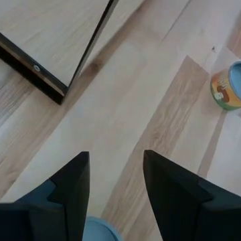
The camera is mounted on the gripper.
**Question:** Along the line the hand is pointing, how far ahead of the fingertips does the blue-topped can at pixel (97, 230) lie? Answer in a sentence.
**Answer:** The approach depth from the fingertips to the blue-topped can at pixel (97, 230) is about 3.4 cm.

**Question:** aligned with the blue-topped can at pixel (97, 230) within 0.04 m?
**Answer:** no

